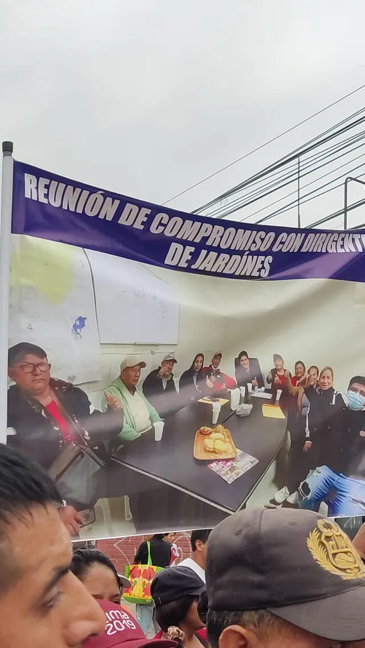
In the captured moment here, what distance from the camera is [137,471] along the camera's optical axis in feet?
7.74

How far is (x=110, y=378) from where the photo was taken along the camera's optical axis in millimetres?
2357

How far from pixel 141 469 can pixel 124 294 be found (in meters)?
0.66

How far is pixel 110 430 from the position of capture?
2326mm

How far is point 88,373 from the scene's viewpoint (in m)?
2.31

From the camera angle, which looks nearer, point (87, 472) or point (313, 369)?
point (87, 472)

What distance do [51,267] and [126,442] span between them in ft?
2.29

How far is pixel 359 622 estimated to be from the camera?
114cm

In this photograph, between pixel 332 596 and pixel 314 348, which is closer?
pixel 332 596

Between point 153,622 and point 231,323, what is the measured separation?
3.67 m

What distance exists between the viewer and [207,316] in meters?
2.65

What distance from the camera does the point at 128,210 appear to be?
2.48 metres

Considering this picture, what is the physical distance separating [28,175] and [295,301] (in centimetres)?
128

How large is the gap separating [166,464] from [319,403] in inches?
29.7

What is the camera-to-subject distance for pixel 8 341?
7.13ft

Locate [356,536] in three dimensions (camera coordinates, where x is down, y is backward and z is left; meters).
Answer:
(0.78, -2.36, -0.64)

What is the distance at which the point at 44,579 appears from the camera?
798 mm

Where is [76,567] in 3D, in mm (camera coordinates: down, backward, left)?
(809, -2127, 352)

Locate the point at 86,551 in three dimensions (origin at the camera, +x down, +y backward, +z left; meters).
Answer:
(0.83, -2.32, 0.35)

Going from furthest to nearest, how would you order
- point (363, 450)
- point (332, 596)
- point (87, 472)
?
point (363, 450) > point (87, 472) > point (332, 596)

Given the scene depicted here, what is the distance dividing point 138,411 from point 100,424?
0.17 m

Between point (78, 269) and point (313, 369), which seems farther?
point (313, 369)

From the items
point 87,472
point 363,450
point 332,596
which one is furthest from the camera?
point 363,450
